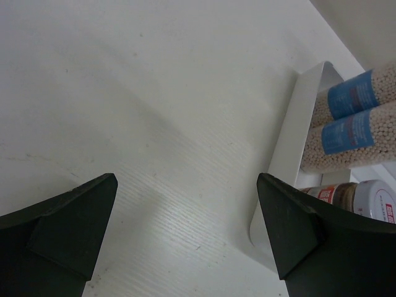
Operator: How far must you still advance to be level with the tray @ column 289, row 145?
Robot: Approx. 3.7 in
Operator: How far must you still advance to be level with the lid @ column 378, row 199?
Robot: Approx. 0.5 in
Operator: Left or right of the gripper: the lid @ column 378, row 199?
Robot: Right
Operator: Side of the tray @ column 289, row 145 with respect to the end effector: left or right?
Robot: Right
